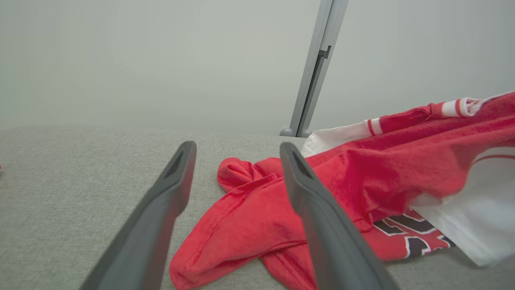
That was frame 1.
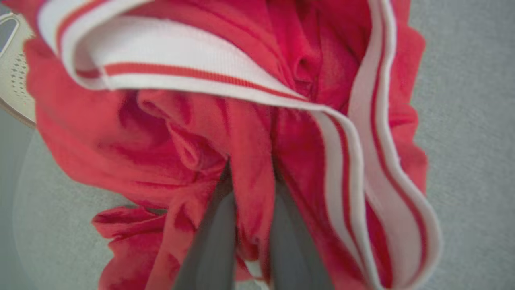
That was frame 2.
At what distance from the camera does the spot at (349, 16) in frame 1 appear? 56.3 cm
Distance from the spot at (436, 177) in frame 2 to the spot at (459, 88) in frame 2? 5.8 cm
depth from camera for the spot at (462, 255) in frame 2 11.5 cm
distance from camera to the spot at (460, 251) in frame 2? 11.5 cm
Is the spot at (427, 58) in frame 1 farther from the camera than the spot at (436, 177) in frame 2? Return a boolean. True
